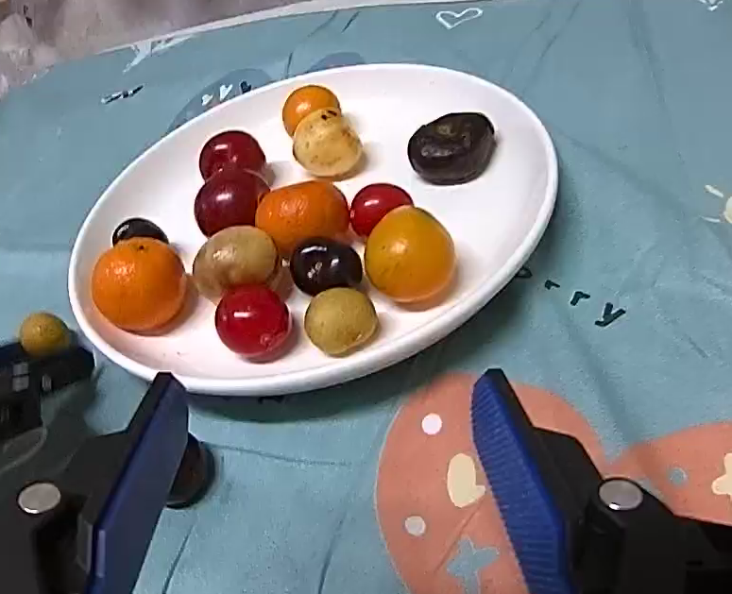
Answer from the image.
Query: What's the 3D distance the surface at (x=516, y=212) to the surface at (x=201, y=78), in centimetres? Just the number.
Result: 33.6
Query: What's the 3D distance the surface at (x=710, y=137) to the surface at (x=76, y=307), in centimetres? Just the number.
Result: 34.1
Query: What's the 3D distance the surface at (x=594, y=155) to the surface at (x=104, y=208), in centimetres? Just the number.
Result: 28.2
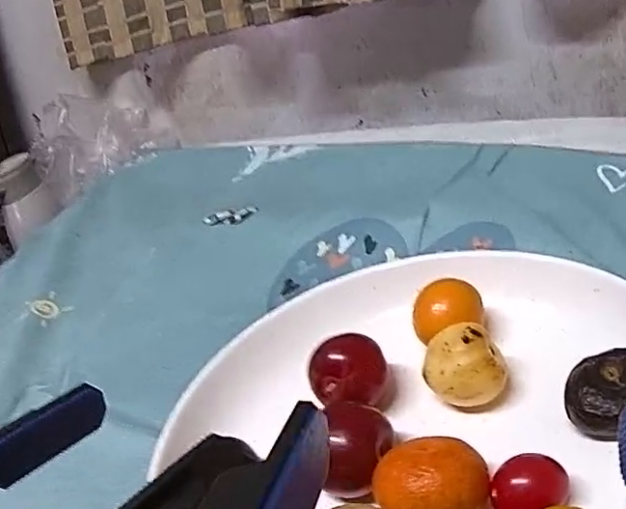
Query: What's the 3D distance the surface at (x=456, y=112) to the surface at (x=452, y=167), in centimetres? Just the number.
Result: 61.2
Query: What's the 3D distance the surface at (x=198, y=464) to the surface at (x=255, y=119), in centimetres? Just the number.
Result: 113.1
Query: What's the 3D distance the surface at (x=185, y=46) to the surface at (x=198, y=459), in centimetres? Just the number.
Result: 119.0
